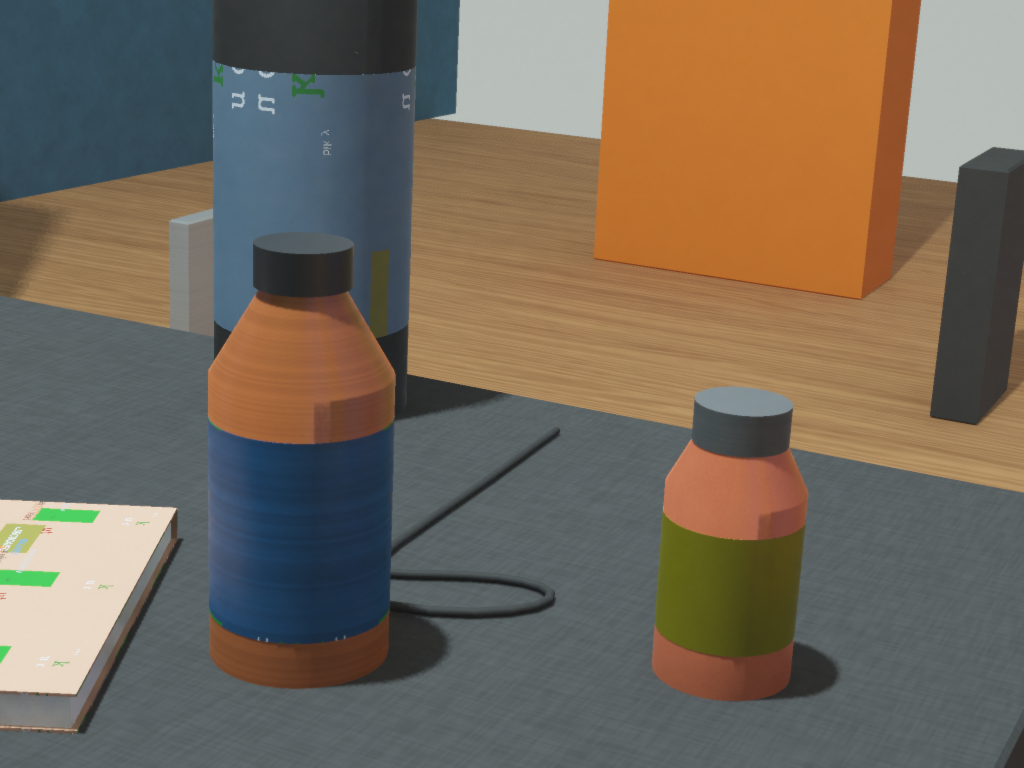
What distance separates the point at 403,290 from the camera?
0.790m

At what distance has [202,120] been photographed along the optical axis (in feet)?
15.681

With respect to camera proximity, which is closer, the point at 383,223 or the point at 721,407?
the point at 721,407

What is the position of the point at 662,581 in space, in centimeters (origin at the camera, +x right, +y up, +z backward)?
(4.7, -6.2, -55.4)

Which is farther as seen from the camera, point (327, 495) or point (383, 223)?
point (383, 223)

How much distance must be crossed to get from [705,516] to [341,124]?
0.285 metres

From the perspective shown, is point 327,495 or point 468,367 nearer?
point 327,495

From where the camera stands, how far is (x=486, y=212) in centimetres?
433.9

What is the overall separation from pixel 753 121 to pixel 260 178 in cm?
300.2

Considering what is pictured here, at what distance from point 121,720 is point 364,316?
0.287 meters

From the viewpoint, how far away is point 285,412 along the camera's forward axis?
20.37 inches

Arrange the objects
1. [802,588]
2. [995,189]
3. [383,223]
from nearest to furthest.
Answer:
[802,588] → [383,223] → [995,189]

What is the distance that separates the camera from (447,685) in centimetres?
55.0

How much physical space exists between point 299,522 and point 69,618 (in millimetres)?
86

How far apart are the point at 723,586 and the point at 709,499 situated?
27 millimetres

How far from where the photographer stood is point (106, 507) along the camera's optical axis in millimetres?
646

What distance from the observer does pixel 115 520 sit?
634mm

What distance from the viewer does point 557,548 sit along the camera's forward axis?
2.169 feet

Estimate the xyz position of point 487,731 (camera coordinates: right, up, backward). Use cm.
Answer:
(-0.7, -10.2, -52.3)

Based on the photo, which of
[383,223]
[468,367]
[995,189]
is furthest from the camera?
[468,367]

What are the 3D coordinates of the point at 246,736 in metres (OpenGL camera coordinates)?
(-0.077, -0.102, -0.513)

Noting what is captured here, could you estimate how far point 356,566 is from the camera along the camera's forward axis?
21.24 inches

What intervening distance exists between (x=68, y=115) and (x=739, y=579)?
159.04 inches
